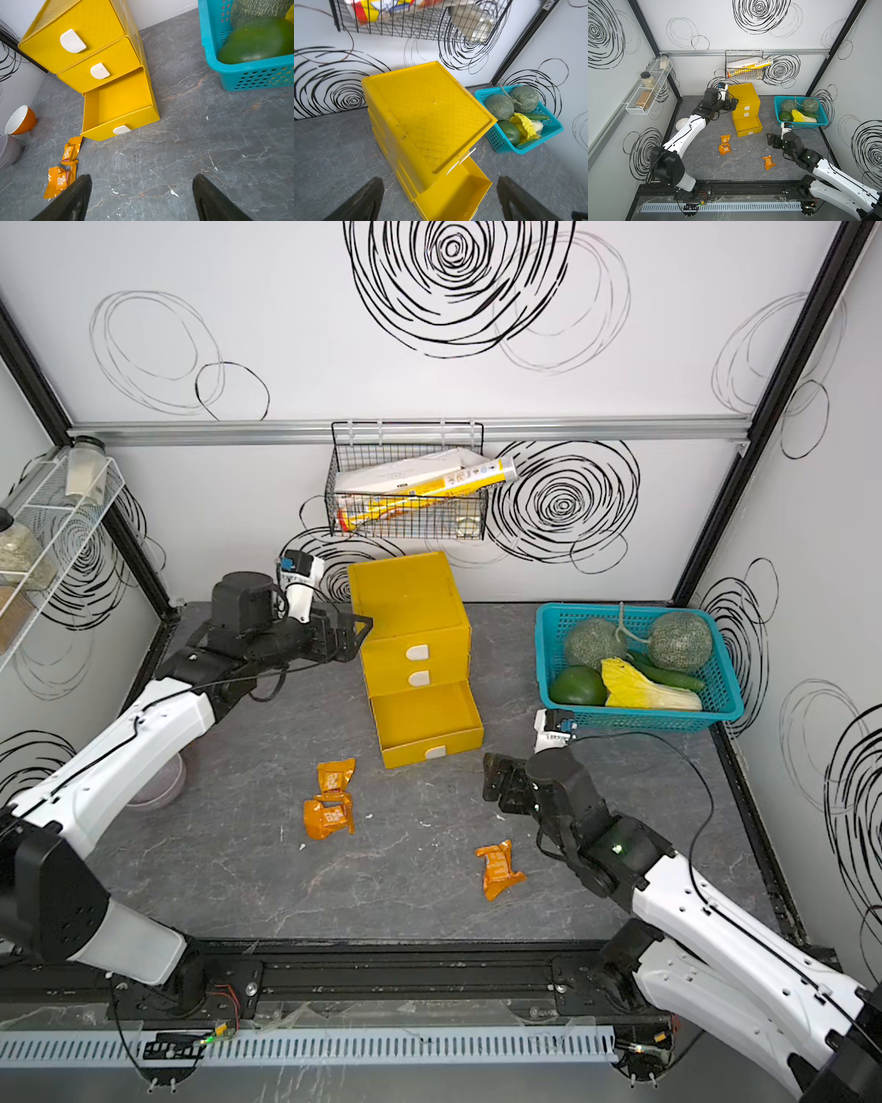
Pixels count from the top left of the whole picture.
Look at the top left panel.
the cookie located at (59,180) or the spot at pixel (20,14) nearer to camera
cookie located at (59,180)

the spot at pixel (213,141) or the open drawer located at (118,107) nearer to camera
spot at pixel (213,141)

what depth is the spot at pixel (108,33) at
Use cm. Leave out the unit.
21.9

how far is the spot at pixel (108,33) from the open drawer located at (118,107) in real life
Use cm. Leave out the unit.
18.5

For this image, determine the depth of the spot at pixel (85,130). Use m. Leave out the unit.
0.304

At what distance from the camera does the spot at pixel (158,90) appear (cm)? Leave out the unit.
33.9

